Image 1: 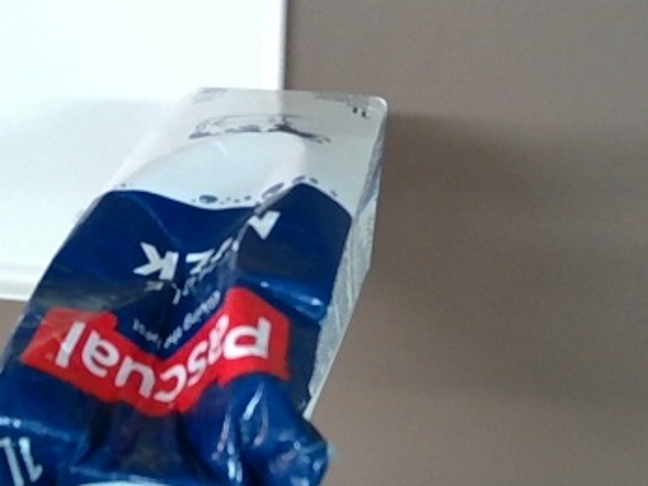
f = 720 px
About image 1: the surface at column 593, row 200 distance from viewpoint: 38 cm.
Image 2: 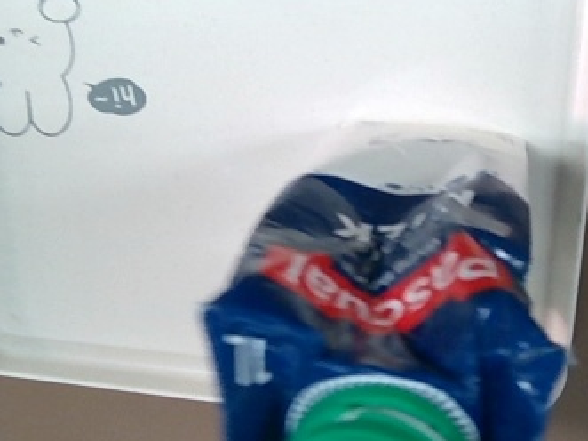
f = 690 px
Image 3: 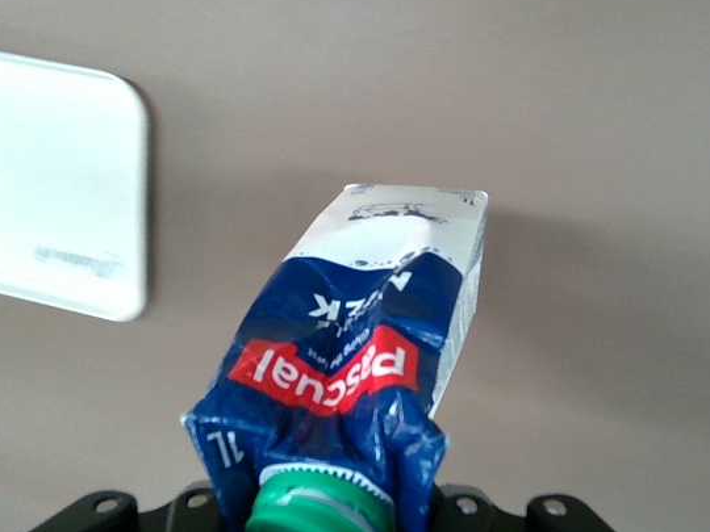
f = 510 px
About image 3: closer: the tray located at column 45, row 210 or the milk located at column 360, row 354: The milk.
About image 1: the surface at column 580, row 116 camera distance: 37 cm.
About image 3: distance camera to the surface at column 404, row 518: 11 cm.
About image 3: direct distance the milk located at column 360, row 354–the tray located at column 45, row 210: 46 cm.
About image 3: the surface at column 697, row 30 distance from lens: 32 cm.
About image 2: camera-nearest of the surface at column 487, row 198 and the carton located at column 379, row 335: The carton located at column 379, row 335.
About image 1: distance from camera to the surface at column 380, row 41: 36 cm.
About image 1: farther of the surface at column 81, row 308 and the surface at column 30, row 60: The surface at column 30, row 60.
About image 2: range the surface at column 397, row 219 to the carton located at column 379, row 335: 4 cm.
